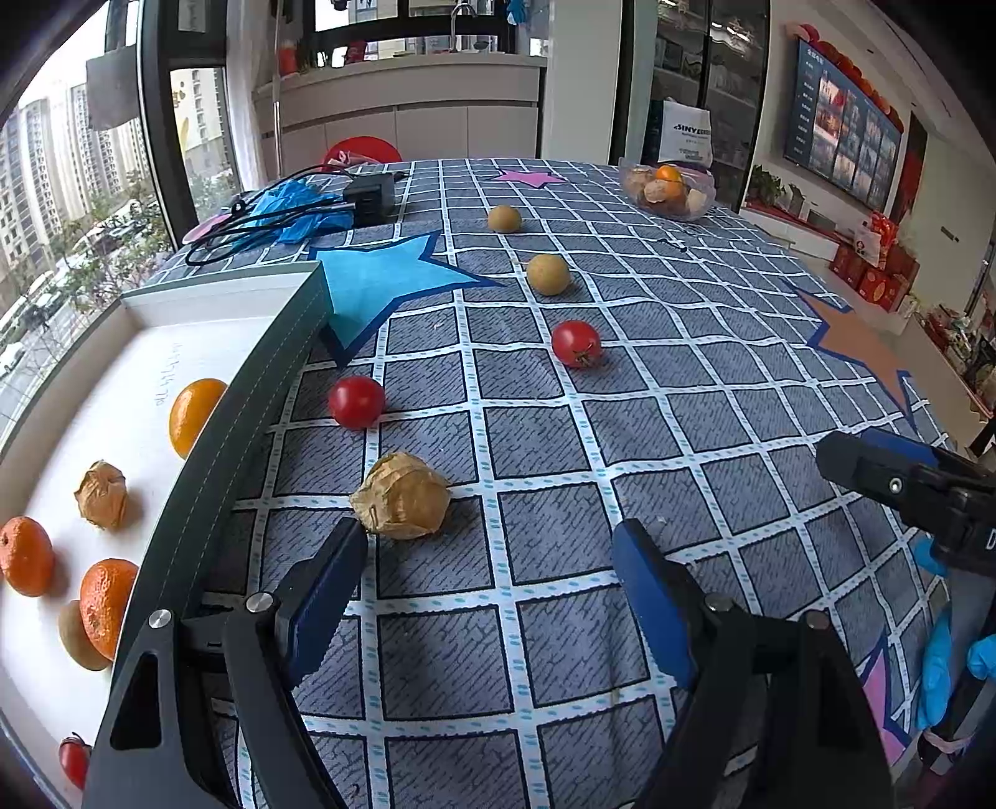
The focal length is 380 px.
Q1. Estimate the papery husked fruit's real width, not how big it looks in the image.
A1. 2.7 cm

Q2. hey which is further back, the white tray or the blue plastic bag
A2. The blue plastic bag

Q3. How much distance separates the camera from the papery husked fruit?
A3. 10.8 cm

